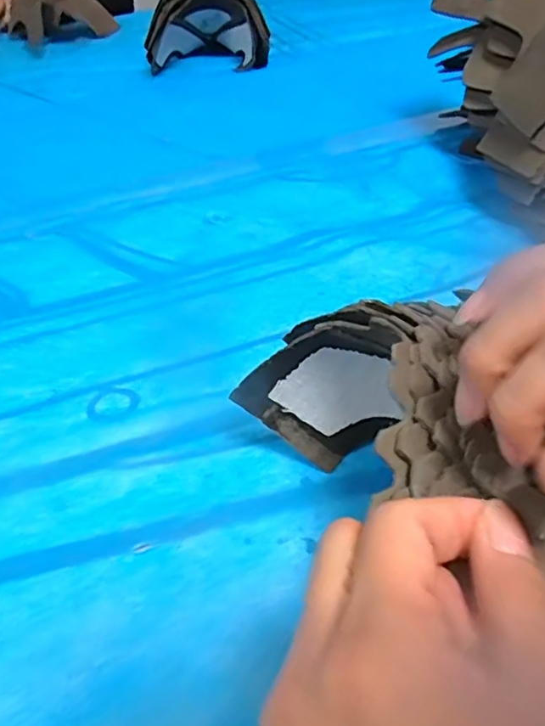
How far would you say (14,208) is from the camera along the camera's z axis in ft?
1.624

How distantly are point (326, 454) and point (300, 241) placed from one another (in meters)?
0.204

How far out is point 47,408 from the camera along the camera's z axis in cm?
33.3

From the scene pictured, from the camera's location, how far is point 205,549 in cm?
26.5

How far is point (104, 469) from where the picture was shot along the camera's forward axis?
300 millimetres

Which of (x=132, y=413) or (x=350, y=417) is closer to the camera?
(x=350, y=417)

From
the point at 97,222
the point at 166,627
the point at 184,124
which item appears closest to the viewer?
the point at 166,627

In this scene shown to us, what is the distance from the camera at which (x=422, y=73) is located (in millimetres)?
603

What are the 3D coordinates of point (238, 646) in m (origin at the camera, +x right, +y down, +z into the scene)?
(-0.014, 0.113, 0.232)

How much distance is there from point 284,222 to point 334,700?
0.382m

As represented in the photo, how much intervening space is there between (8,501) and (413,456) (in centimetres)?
20.4

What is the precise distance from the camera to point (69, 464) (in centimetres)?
30.3

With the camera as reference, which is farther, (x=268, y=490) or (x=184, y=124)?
(x=184, y=124)

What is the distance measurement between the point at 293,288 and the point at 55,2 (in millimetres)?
707

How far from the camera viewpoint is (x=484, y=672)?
12.5cm

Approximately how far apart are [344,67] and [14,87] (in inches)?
16.60

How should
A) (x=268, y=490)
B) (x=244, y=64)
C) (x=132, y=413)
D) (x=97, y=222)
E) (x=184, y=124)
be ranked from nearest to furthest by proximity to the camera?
(x=268, y=490), (x=132, y=413), (x=97, y=222), (x=184, y=124), (x=244, y=64)

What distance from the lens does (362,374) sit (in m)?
0.275

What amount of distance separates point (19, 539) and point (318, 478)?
0.480 feet

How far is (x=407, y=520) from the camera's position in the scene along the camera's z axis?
0.509 ft

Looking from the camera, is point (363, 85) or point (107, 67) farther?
point (107, 67)

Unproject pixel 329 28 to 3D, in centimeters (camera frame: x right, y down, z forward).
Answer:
(7.9, -46.3, 77.8)

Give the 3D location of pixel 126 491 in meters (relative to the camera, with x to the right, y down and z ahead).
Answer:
(-0.074, 0.064, 0.289)
